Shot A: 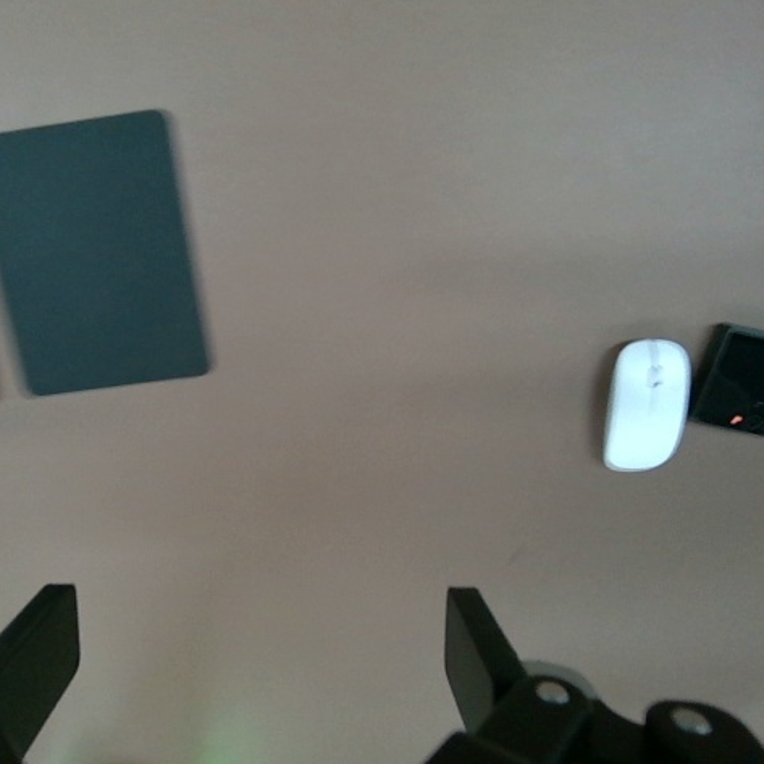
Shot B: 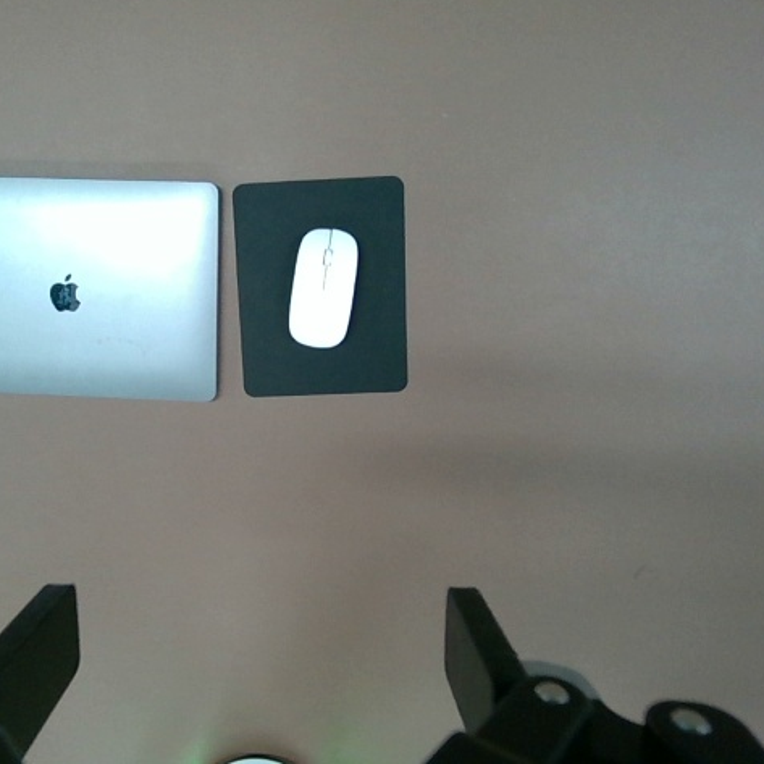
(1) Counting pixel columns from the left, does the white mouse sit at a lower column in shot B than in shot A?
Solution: yes
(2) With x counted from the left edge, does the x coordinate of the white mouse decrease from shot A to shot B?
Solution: yes
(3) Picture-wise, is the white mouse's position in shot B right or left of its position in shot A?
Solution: left
